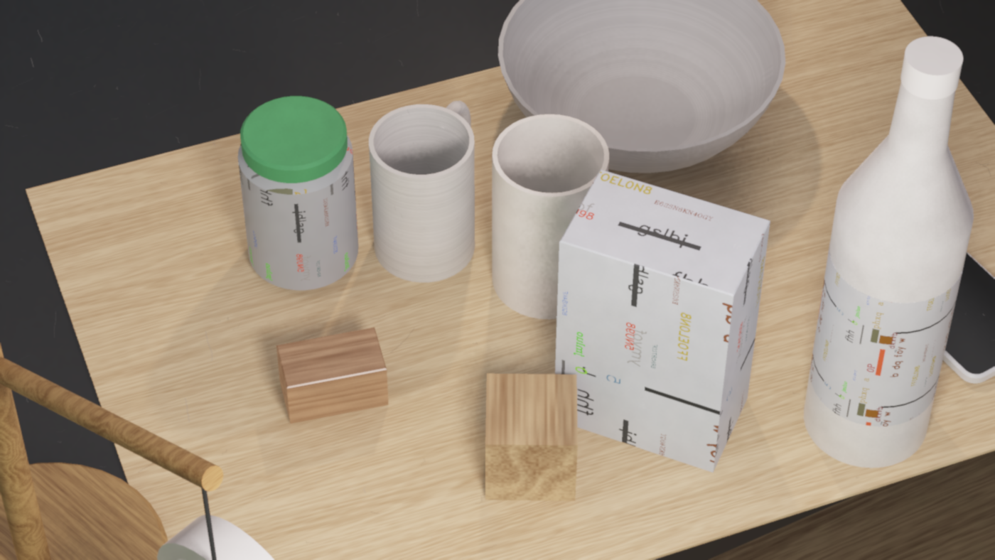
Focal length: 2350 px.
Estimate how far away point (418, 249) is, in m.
1.500
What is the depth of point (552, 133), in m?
1.475
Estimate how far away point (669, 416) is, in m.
1.398
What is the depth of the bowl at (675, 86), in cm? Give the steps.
Physical size ≈ 18.1 cm
Opposite edges: (507, 86), (778, 86)
Size in the image = 778 − 507 = 271 px
Distance = focal length × physical size ÷ size in the image = 2350 × 18.1 ÷ 271 = 157.0 cm
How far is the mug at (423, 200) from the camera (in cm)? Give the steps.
Physical size ≈ 11.5 cm
Opposite edges: (419, 104), (428, 281)
Size in the image = √((428 − 419)² + (281 − 104)²) = 177 px
Distance = focal length × physical size ÷ size in the image = 2350 × 11.5 ÷ 177 = 152.7 cm
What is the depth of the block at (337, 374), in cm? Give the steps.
Physical size ≈ 6.4 cm
Opposite edges: (280, 385), (384, 365)
Size in the image = √((384 − 280)² + (385 − 365)²) = 106 px
Distance = focal length × physical size ÷ size in the image = 2350 × 6.4 ÷ 106 = 141.9 cm
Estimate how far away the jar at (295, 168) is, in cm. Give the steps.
Physical size ≈ 12.6 cm
Opposite edges: (291, 96), (303, 289)
Size in the image = √((303 − 291)² + (289 − 96)²) = 193 px
Distance = focal length × physical size ÷ size in the image = 2350 × 12.6 ÷ 193 = 153.4 cm
